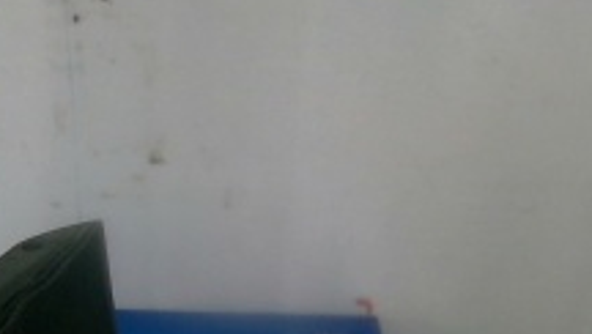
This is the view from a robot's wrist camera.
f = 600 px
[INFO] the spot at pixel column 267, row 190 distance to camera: 31.0 centimetres
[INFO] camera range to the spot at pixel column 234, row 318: 31.7 centimetres
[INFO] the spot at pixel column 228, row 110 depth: 30.2 centimetres
